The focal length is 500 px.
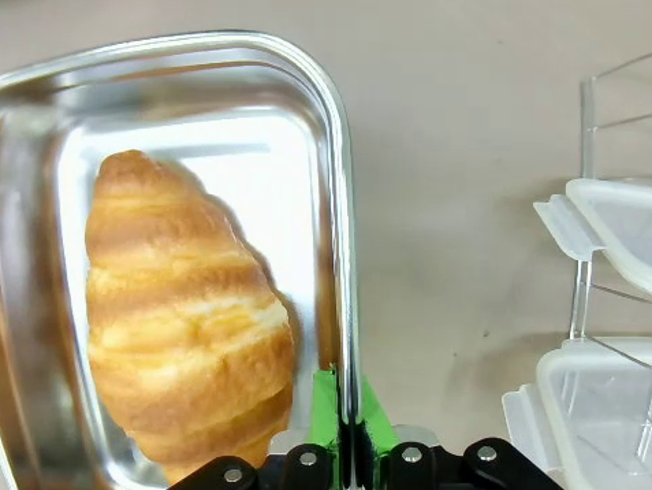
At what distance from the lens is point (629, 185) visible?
0.309 meters

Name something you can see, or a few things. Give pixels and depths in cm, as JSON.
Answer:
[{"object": "steel tin", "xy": [7, 322], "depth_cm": 14.8}]

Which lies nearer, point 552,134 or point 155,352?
point 155,352

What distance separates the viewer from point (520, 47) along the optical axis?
317 millimetres

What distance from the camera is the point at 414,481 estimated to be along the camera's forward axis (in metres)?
0.091

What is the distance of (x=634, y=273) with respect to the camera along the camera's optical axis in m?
0.189

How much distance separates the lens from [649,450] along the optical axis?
0.337m

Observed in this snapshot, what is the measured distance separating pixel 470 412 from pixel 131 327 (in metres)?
0.281

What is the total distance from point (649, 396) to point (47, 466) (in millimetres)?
415

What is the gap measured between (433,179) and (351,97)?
7.9 centimetres

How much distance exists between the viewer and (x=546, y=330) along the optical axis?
33.3 cm

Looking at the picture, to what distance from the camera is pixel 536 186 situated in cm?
32.5

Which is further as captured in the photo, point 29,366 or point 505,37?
point 505,37

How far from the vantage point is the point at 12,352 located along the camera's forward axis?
14.8 centimetres

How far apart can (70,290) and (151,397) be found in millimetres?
71

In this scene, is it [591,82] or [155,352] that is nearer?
[155,352]

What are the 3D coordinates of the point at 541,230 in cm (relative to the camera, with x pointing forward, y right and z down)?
(32.8, 15.3, -1.0)

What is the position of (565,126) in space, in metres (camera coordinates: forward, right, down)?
(0.320, 0.172, -0.085)
